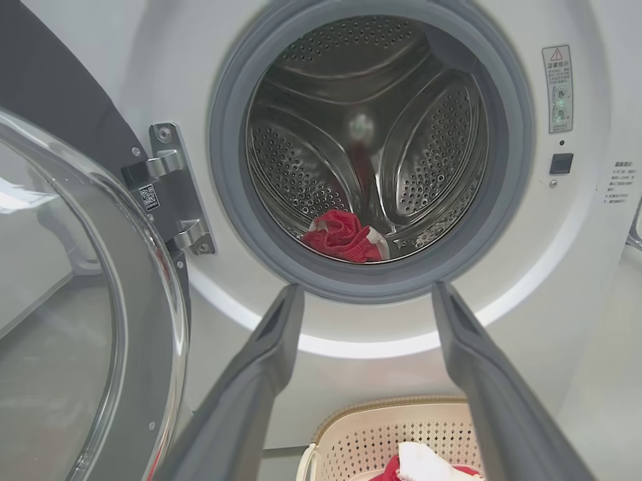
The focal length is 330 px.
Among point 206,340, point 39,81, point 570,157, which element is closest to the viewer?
point 39,81

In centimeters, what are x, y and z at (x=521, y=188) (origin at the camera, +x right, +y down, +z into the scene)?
(19.4, -5.1, 29.6)

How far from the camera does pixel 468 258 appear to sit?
33.5 centimetres

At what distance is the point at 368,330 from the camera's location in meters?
0.392

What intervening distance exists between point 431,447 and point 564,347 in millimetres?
224

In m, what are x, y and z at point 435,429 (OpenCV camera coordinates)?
(0.153, 0.257, 0.412)

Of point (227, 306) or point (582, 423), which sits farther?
point (582, 423)

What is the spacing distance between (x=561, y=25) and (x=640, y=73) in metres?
0.082

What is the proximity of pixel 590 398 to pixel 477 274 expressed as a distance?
1.723ft

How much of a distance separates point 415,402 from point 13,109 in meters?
0.464

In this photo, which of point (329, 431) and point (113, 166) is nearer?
point (113, 166)

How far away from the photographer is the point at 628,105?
24.6 centimetres

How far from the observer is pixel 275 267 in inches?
14.19

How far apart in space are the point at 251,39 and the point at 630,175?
1.159 ft

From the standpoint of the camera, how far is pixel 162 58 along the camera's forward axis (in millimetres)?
270

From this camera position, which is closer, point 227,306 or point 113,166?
point 113,166

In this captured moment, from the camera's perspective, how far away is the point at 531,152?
28.4 cm

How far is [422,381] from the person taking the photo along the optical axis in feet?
1.359

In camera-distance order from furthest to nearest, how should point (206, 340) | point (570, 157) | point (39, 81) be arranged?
point (206, 340) > point (570, 157) > point (39, 81)

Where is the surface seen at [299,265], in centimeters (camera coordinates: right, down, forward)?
(-2.2, 2.8, 36.0)

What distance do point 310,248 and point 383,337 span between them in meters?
0.141

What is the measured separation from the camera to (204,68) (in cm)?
27.2

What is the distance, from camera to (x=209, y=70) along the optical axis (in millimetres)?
272
